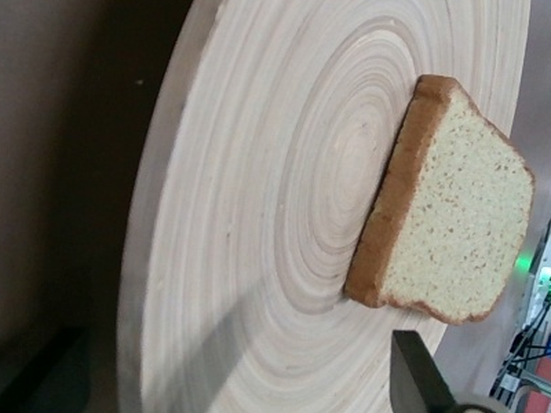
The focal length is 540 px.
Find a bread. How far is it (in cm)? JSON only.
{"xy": [445, 227], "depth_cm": 27.4}
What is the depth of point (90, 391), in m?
0.152
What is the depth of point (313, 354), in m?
0.233
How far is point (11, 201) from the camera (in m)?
0.117
